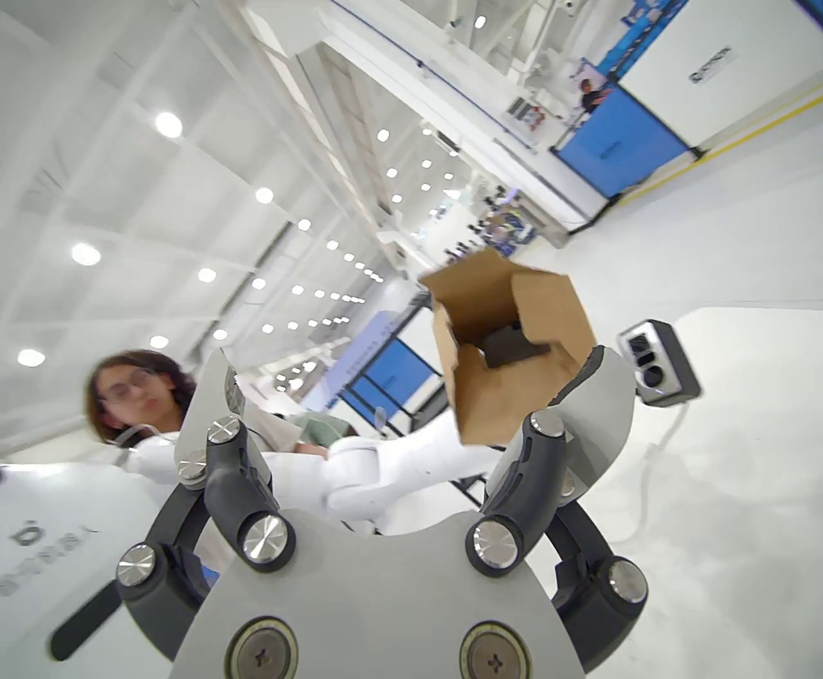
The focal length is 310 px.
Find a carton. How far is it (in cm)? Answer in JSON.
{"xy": [512, 331], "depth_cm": 19.2}
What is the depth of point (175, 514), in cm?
7.5
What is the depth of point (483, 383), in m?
0.182
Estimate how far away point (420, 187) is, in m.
5.773
